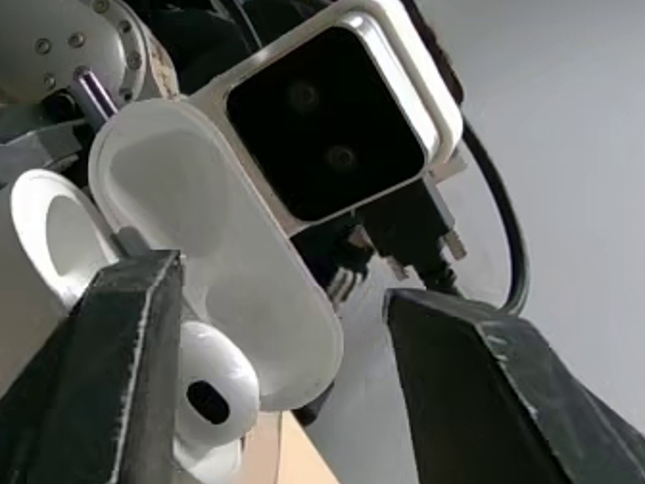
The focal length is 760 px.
is the spot at (8, 52) behind the earbud at (210, 392) depth-wise
Write 1 for yes and 0 for no. 1
Tell me the distance from the viewpoint to the spot at (436, 221). Maybe 19.2 cm.
Give me the depth of the spot at (121, 387). Maybe 6.5 cm.
Seen from the camera, which is farther off, the spot at (513, 425) or the spot at (8, 137)? The spot at (8, 137), I'd say.
Distance of the spot at (73, 20) from the lens? Approximately 25.2 cm.
